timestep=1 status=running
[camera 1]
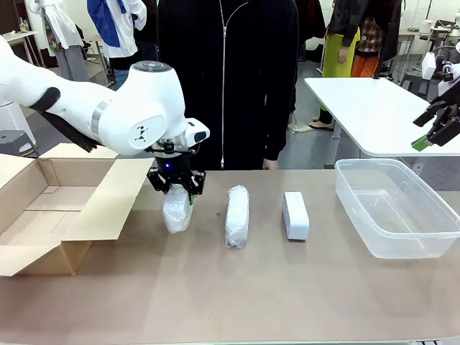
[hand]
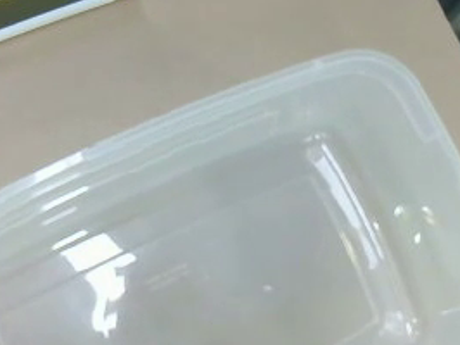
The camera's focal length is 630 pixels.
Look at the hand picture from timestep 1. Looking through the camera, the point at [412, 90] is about 12.9 inches away.
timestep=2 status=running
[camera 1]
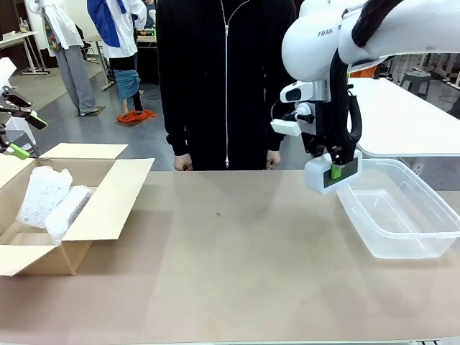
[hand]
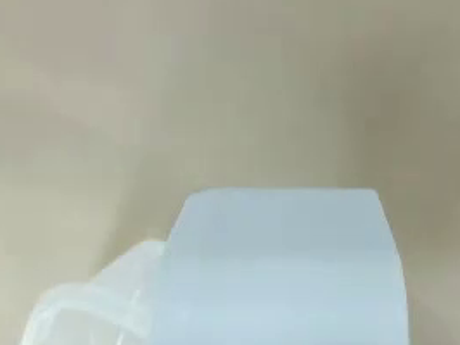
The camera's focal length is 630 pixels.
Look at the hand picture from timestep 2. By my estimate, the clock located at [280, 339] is 3.9 inches from the camera.
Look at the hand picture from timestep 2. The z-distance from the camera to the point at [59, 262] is 16.3 inches.
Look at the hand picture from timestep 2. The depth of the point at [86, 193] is 15.2 inches.
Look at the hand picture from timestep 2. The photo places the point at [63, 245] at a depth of 16.0 inches.
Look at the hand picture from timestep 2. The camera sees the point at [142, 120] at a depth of 14.0 inches.
